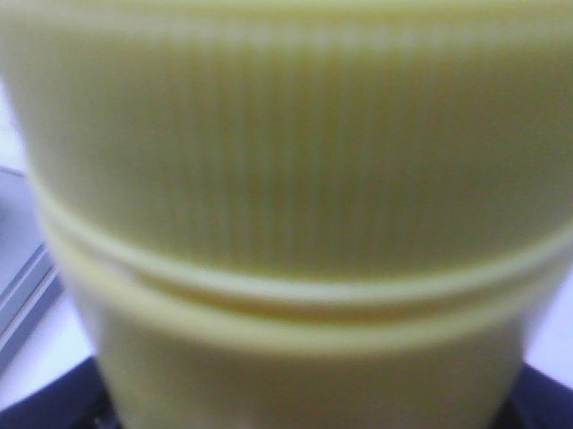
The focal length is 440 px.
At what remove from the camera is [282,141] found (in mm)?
74

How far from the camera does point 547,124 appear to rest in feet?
0.445

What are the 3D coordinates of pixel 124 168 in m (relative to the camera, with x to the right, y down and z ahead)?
(-0.049, -0.014, 0.133)

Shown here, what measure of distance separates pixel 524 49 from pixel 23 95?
0.119 m

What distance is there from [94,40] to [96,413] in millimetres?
92

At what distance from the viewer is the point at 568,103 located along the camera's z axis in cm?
7.4

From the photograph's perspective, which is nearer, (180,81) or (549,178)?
(180,81)

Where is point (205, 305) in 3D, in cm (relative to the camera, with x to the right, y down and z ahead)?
(-1.5, 1.7, 8.4)

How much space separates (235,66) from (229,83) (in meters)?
0.017

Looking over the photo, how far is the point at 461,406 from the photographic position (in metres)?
0.066

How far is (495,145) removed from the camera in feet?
0.436

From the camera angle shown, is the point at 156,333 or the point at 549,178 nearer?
the point at 156,333

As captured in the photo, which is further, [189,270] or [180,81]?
[189,270]

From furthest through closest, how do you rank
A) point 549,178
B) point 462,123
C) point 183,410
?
point 549,178 → point 462,123 → point 183,410

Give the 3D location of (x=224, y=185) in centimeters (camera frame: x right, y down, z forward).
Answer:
(-1.3, -0.6, 9.3)

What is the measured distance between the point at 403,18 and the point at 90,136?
9.4 cm

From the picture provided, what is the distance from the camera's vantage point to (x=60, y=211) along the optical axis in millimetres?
167

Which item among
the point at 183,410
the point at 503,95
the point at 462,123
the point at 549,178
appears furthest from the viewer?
the point at 549,178

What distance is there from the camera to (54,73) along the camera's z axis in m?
0.107

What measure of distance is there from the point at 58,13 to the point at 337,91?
0.080 metres

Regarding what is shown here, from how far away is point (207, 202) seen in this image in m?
0.099

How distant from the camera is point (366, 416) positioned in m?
0.071
